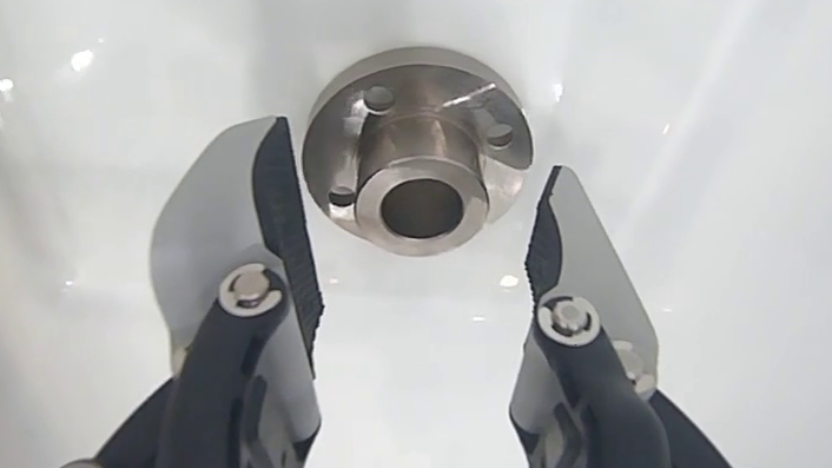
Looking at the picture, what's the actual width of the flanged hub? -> Best guess: 53 mm.
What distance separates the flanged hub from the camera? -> Roughly 126 mm from the viewpoint.
